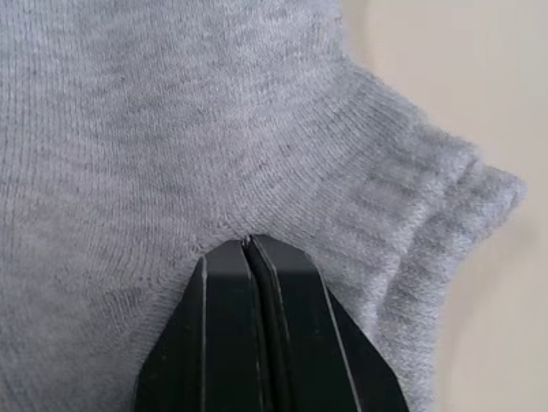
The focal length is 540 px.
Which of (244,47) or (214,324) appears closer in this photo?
(214,324)

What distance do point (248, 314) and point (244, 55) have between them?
0.193 feet

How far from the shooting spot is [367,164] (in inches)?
3.94

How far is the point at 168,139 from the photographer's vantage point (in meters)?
0.10

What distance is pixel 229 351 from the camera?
0.06m

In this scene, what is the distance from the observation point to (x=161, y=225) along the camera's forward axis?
9.4 cm

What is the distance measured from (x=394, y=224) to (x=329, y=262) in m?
0.01

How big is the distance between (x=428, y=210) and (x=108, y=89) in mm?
65

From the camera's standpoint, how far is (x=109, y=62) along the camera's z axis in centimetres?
10.7

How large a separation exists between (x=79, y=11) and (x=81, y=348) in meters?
0.07

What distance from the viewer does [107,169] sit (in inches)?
3.86

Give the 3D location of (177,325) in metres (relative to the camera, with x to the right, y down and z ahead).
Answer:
(-0.012, 0.015, 0.066)

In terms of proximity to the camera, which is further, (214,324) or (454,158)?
(454,158)

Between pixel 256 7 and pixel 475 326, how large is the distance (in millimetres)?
74

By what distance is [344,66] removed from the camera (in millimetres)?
110

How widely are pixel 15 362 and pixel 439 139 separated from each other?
0.266ft

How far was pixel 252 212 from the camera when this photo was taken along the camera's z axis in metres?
0.10

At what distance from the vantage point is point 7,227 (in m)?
0.09

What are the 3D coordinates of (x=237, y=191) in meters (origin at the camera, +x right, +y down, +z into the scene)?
(-0.007, -0.003, 0.098)

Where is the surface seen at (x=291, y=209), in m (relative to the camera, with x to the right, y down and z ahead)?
(0.003, 0.001, 0.098)

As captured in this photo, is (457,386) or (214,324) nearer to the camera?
(214,324)
